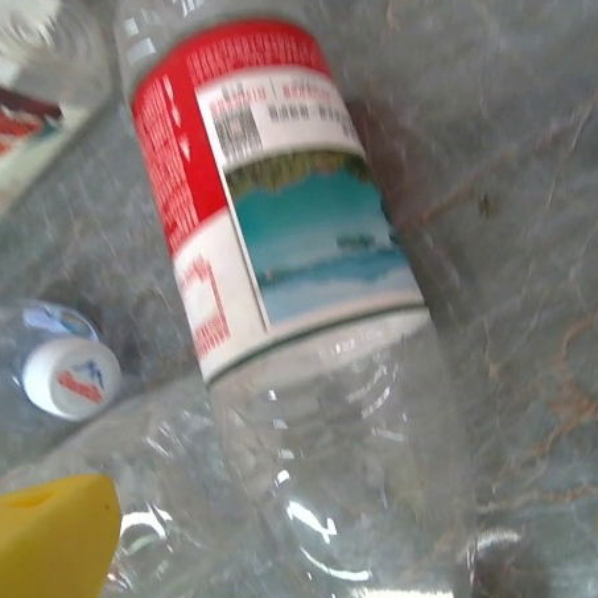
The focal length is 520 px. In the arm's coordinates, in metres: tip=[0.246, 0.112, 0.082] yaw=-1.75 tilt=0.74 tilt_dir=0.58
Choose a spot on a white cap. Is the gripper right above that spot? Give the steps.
White cap: pixel (69, 378)
Spot straight below the gripper: (484, 436)
Gap right in the image ≈ -0.152 m
Gap up in the image ≈ 0.012 m
Image right, in the arm's axes = (cos(yaw), sin(yaw)) = (cos(-1.75), sin(-1.75)) = (-0.178, -0.984)
Image up, in the arm's axes = (-sin(yaw), cos(yaw)) = (0.984, -0.178)
Move = gap right × image right + gap up × image up = -0.152 × (-0.178, -0.984) + 0.012 × (0.984, -0.178) = (0.039, 0.147) m
Goal = tip + move = (0.246, 0.112) + (0.039, 0.147) = (0.285, 0.259) m
Distance to move = √(0.039² + 0.147²) = 0.152 m
Lined up (within 0.02 m)? 0.152 ≥ 0.02, so no
